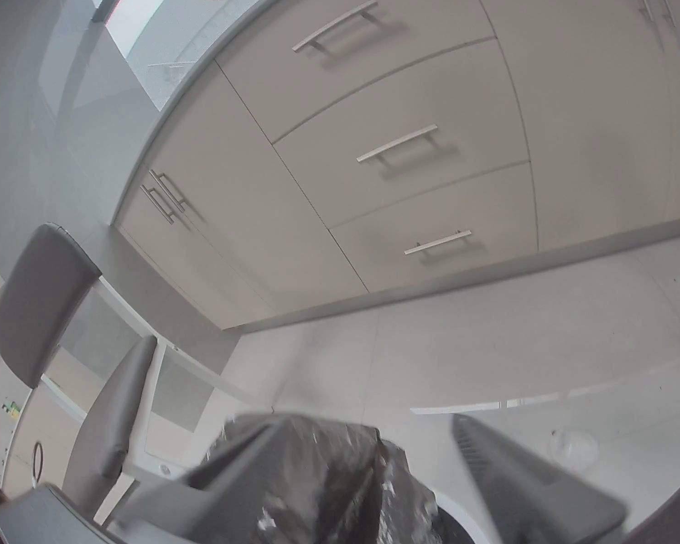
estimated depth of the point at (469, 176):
39 cm
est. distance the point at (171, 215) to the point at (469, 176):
80 cm
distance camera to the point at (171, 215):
65 cm
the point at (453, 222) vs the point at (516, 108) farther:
the point at (453, 222)
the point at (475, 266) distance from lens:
52 cm
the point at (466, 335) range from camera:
52 cm
